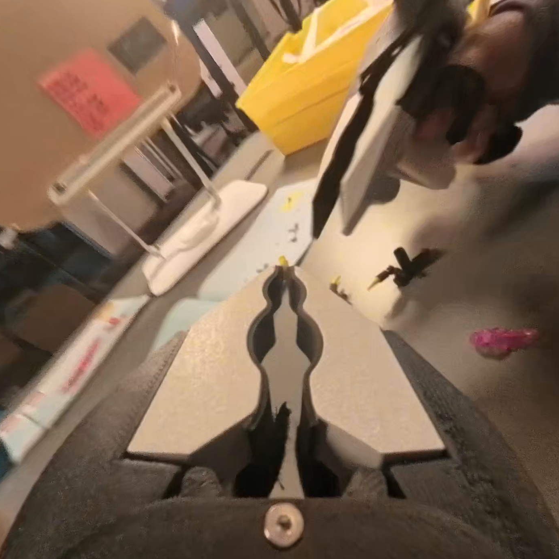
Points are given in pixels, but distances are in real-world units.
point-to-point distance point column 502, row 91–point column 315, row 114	29.3 cm
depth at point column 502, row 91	19.8 cm
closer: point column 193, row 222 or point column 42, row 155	point column 42, row 155
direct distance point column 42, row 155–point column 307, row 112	32.9 cm
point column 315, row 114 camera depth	45.7 cm
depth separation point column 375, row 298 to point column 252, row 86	27.6 cm
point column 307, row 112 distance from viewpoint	45.6 cm
